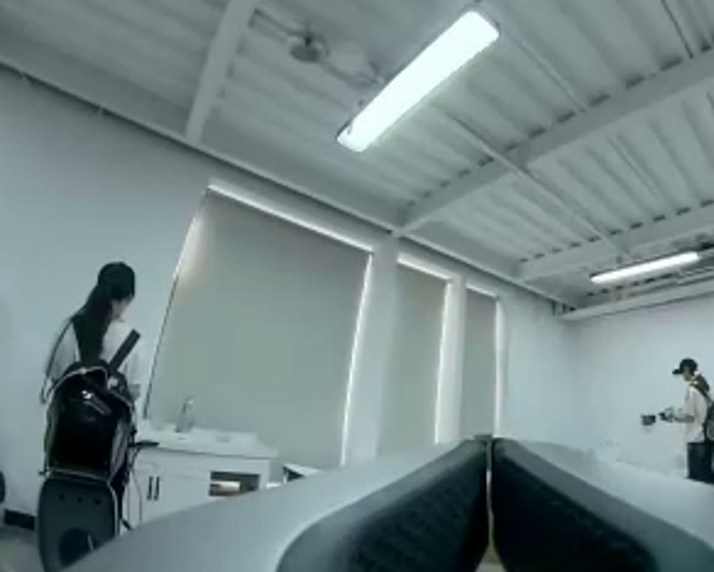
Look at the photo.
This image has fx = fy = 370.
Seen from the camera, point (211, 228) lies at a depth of 10.8ft.
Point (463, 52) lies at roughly 4.9ft from the camera.
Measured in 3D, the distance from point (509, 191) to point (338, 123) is 5.4ft.
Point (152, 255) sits 9.8ft from the camera.
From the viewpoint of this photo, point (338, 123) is 9.2ft away.
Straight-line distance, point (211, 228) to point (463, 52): 8.4ft.
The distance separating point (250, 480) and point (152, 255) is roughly 5.9ft.
